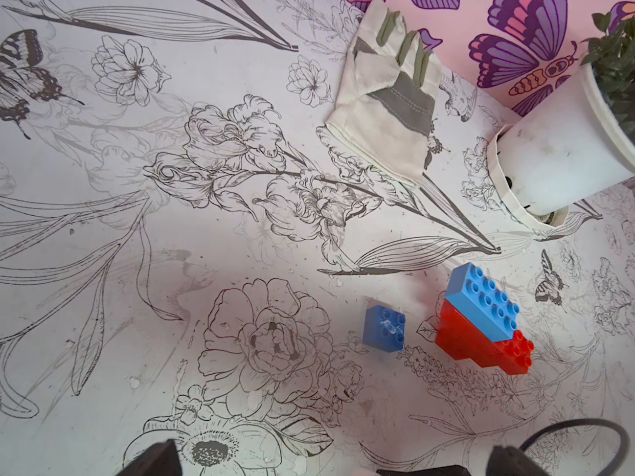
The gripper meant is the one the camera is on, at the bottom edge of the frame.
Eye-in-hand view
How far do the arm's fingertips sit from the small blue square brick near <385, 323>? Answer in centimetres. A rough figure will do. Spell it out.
twenty centimetres
